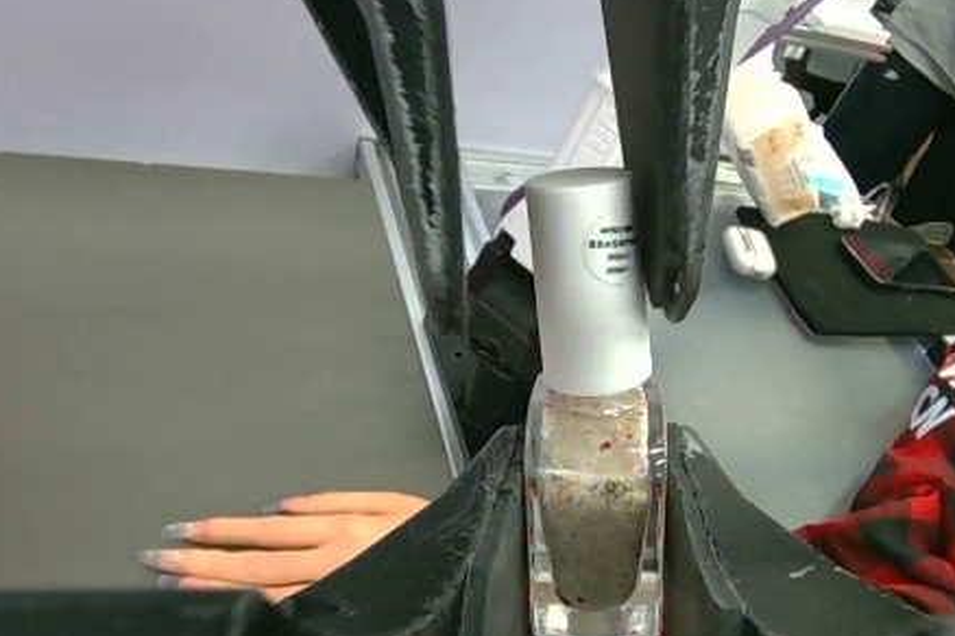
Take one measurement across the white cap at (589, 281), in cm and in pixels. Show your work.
Real size ~ 1.4 cm
Opposite edges: (536, 287), (640, 277)
Size in pixels = sqrt((640 - 536)**2 + (287 - 277)**2) = 104 px
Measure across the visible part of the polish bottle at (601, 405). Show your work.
Real size ~ 1.9 cm
Opposite edges: (530, 405), (661, 405)
Size in pixels = 661 - 530 = 131 px
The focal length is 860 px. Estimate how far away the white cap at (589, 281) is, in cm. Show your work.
Depth = focal length * real size / size in pixels = 860 * 1.4 / 104 = 11.6 cm
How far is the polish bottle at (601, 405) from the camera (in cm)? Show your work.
Depth = focal length * real size / size in pixels = 860 * 1.9 / 131 = 12.5 cm
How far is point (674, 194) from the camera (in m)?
0.109
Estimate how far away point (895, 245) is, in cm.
93.1
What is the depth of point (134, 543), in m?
0.446
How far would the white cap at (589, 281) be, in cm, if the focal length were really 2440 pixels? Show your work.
Depth = focal length * real size / size in pixels = 2440 * 1.4 / 104 = 32.8 cm
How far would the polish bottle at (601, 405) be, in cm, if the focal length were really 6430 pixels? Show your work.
Depth = focal length * real size / size in pixels = 6430 * 1.9 / 131 = 93.3 cm
